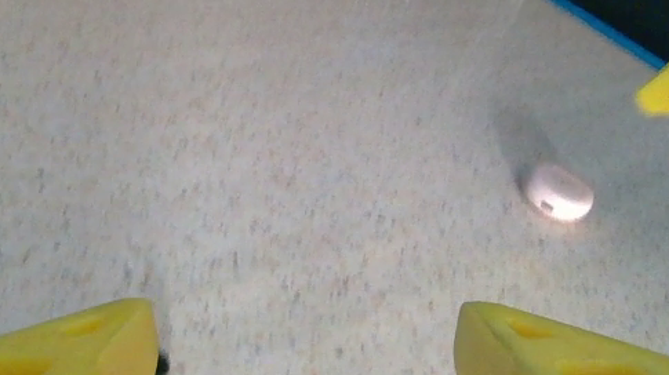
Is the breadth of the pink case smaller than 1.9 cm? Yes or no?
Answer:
no
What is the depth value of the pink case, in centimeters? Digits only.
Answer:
36.8
